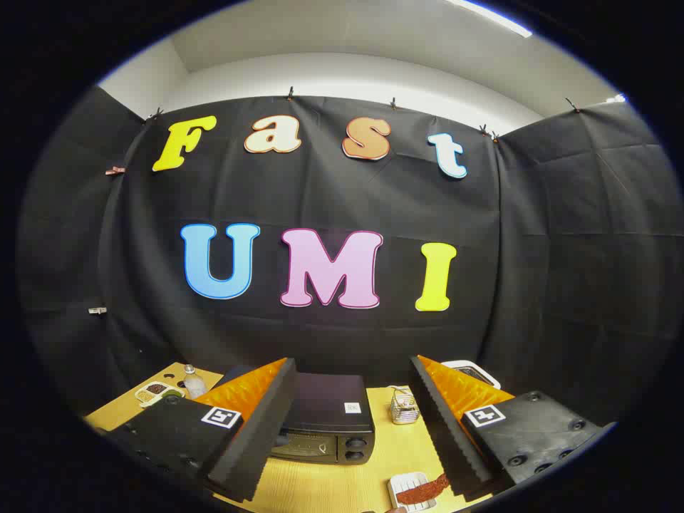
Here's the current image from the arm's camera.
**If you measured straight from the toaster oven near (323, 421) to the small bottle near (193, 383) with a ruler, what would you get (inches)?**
My estimate is 13.9in.

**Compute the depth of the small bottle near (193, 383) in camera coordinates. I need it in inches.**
The depth is 15.8in.

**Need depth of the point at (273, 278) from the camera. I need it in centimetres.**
Maybe 80.2cm.

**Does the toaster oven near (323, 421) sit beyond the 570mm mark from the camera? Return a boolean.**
False

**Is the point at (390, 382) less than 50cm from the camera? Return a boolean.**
False

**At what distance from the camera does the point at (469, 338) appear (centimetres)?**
Looks like 86.8cm.

